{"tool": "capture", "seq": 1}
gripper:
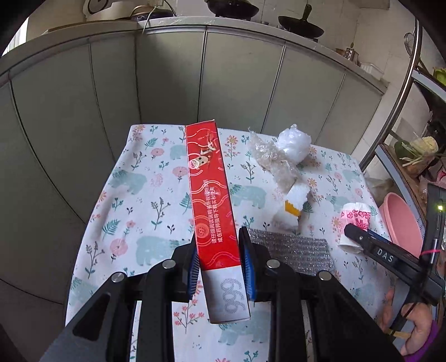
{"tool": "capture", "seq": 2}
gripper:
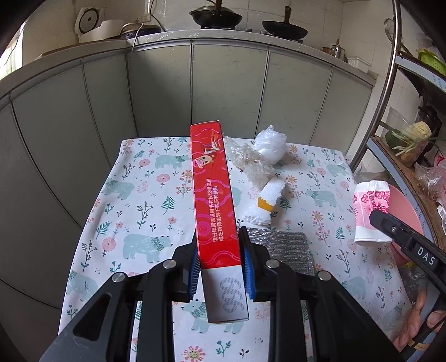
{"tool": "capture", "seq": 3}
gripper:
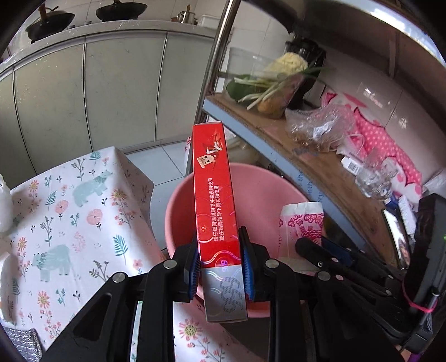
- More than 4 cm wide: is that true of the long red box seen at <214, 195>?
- Nope.
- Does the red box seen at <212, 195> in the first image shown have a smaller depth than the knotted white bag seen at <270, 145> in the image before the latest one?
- Yep.
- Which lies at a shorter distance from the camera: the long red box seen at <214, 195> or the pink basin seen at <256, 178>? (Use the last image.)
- The long red box.
